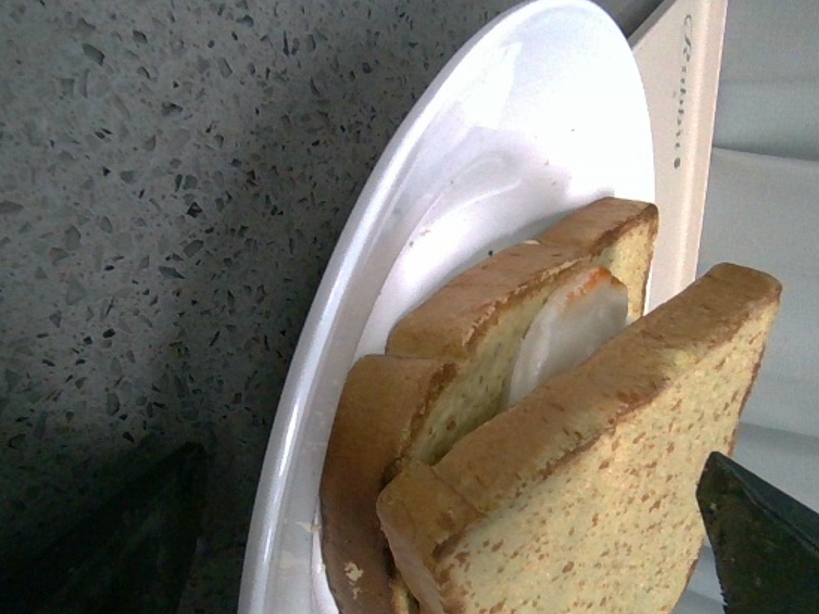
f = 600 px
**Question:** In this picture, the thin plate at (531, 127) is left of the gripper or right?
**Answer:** right

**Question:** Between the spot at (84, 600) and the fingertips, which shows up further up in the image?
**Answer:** the fingertips

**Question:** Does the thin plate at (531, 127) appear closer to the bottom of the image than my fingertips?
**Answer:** no

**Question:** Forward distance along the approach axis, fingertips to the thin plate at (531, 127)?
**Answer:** 7.3 cm

